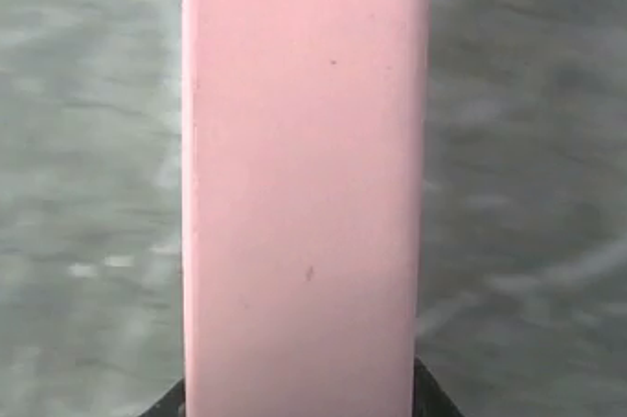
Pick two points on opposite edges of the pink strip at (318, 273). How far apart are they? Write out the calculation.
Physical span ≈ 2.6 cm
Edge pixels: (186, 273), (414, 273)
Span in pixels = 414 - 186 = 228 px
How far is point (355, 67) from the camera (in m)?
0.086
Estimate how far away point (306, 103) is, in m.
0.085
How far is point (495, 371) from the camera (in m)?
0.159
